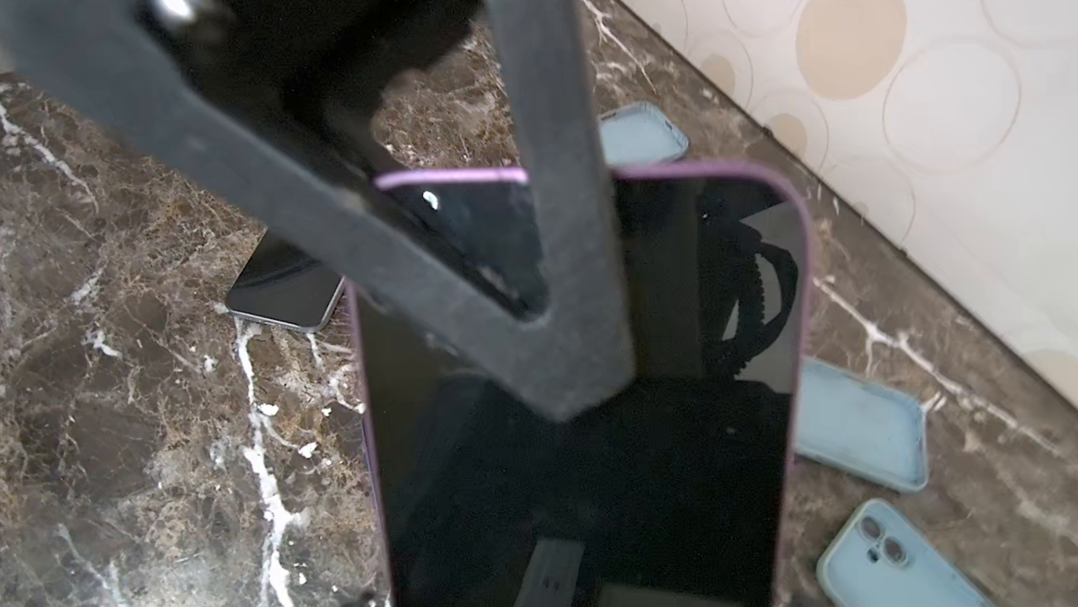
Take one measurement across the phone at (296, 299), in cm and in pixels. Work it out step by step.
Physical span ≈ 7.6 cm
Endpoints: (243, 266), (327, 319)
Apparent span = √((327 - 243)² + (319 - 266)²) = 99 px
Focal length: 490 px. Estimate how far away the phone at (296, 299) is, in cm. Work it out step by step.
Distance = focal length × physical span / apparent span = 490 × 7.6 / 99 = 37.6 cm
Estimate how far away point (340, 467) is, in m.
0.309
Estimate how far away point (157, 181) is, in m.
0.394
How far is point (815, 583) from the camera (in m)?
0.315
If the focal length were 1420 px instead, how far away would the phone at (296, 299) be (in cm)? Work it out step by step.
Distance = focal length × physical span / apparent span = 1420 × 7.6 / 99 = 109.0 cm
